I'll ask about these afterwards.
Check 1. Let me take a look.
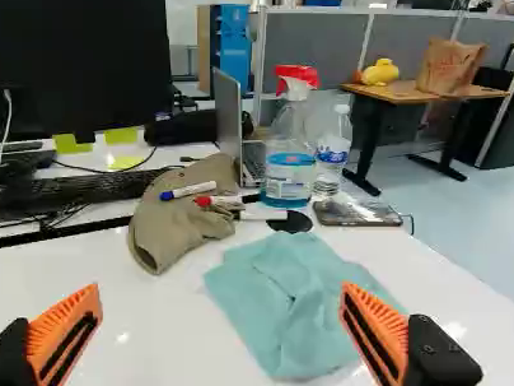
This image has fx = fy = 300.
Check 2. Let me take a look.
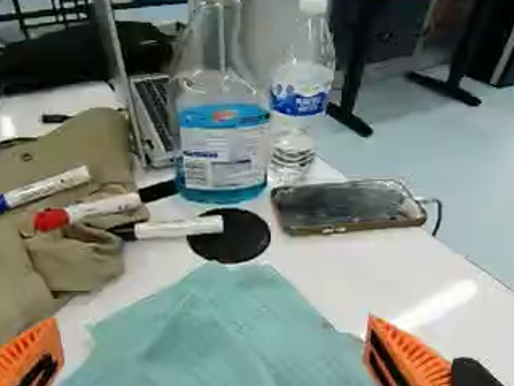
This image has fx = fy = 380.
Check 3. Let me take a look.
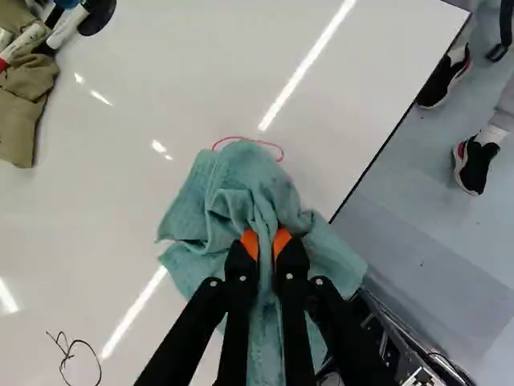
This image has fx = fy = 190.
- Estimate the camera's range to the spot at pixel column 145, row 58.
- 277 mm
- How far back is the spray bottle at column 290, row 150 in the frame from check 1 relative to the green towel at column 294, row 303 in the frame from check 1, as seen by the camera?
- 230 mm
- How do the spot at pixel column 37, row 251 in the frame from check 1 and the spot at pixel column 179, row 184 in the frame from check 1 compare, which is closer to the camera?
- The spot at pixel column 37, row 251 in the frame from check 1
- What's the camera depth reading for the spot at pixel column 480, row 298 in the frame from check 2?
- 364 mm
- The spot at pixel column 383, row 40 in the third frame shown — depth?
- 204 mm
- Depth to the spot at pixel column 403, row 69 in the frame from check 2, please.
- 3141 mm
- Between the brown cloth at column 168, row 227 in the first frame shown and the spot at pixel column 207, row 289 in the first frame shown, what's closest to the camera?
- The spot at pixel column 207, row 289 in the first frame shown
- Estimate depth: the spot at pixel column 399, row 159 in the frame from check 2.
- 2193 mm
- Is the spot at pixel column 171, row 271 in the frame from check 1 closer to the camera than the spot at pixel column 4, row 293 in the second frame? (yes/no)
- No
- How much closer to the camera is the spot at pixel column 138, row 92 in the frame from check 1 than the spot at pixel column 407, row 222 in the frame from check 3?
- 250 mm
